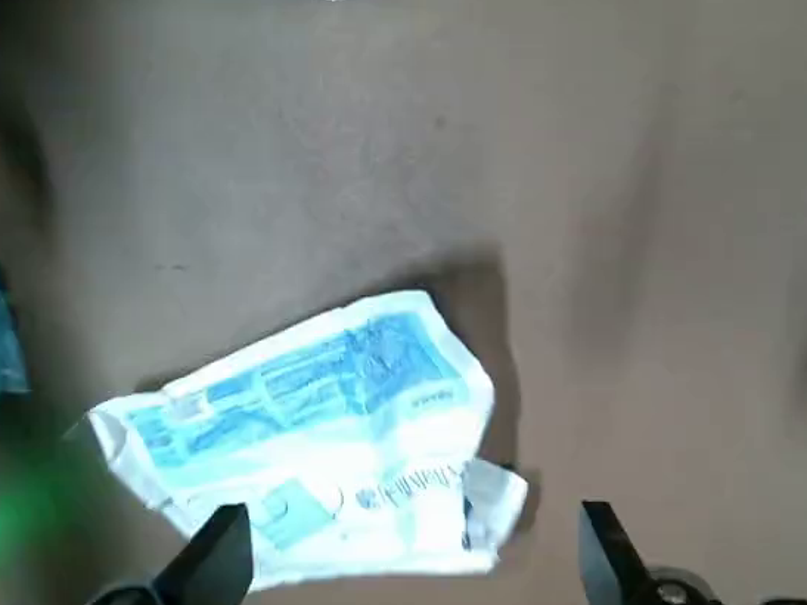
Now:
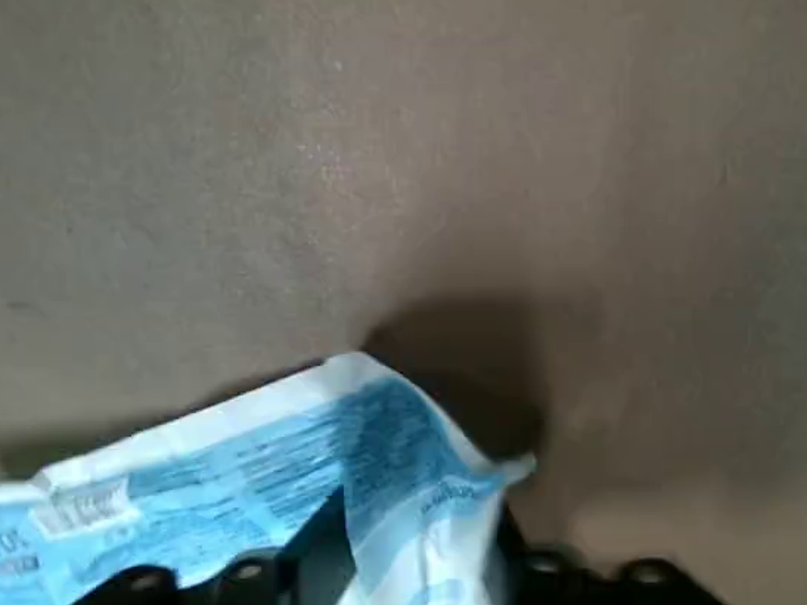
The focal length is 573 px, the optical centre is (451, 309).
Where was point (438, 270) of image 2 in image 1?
[424, 270]
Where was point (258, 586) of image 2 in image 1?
on the gripper
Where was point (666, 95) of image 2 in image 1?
[539, 190]
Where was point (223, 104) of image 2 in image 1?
[317, 173]
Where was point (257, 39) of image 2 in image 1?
[338, 143]
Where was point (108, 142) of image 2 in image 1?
[253, 186]
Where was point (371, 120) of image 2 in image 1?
[393, 189]
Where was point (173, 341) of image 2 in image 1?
[273, 299]
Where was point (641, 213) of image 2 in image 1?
[528, 248]
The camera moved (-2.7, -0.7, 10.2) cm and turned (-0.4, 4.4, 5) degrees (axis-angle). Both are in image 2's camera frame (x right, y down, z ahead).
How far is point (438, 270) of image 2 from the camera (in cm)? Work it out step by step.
In image 1: (424, 270)
Lens distortion: small
Without the rotation = (424, 270) rotated by (0.4, -4.4, -5) degrees = (376, 270)
Parallax in x = 376 − 438 = -62 px
Pixels from centre = 376 − 451 = -75 px
Depth = (focal length × move right − pixels from centre × move ahead) / parallax = (573 × (-2.7) − (-75) × 10.2) / (-62) = (-1547.1 − (-765)) / (-62) = -782.1 / (-62) = 12.6 cm
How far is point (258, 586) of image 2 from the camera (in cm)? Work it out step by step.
In image 1: it moves with the camera, so can't triangulate
Depth by eye ≈ 10.2 cm
